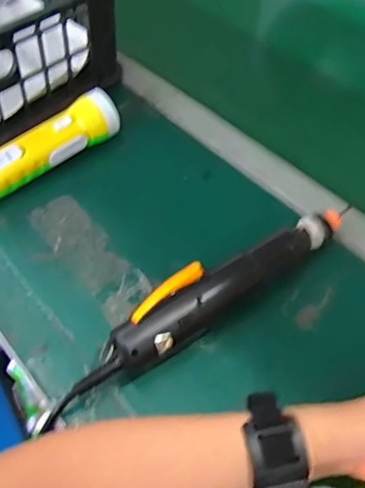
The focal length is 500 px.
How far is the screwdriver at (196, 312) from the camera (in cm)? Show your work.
Opposite edges: (34, 430), (337, 211)
Real span across the line of sight: about 31.4 cm
Apparent span = sqrt((337 - 34)^2 + (430 - 211)^2) = 374 px
Distance = focal length * real span / apparent span = 500 * 31.4 / 374 = 42.0 cm
